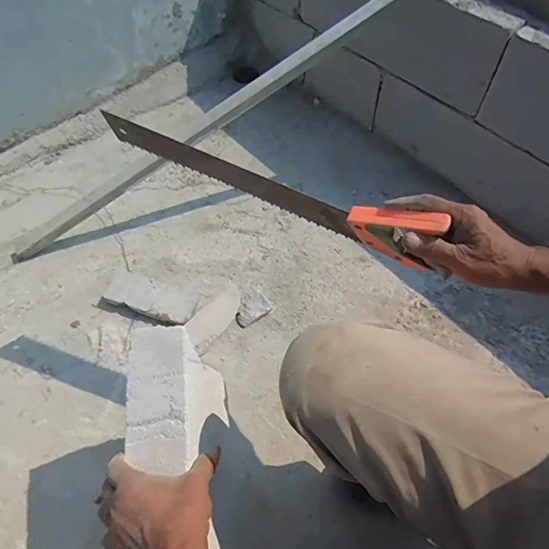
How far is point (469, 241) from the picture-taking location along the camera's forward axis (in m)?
0.425

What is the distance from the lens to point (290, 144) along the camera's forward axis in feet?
3.927

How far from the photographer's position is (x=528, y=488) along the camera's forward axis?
0.374 m

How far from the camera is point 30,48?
104.1cm

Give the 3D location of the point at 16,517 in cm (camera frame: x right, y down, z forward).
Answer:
(-43.1, 40.6, 72.2)

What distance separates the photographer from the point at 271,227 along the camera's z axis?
1042 mm

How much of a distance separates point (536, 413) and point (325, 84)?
1087 mm

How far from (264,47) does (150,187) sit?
25.01 inches

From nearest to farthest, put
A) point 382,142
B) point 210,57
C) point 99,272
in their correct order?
point 99,272 < point 382,142 < point 210,57

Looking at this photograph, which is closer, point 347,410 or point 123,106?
point 347,410

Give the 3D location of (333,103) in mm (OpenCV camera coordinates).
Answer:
(181, -520, 1266)

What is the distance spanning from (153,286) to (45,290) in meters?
0.249

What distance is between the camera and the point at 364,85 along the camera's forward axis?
3.703 ft

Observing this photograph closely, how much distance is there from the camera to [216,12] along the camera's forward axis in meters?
1.322

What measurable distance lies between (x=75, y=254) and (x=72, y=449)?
1.454 ft

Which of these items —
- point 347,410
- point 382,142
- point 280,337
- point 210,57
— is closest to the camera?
point 347,410

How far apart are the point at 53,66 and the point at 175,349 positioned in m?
0.984

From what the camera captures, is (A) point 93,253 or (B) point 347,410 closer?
(B) point 347,410

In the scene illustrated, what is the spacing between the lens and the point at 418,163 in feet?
3.676

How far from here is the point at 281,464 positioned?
75.7 cm

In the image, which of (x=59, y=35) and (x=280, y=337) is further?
(x=59, y=35)

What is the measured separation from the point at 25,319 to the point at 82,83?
0.684 m

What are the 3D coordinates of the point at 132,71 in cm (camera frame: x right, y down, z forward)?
(-41.8, -60.0, 124.1)
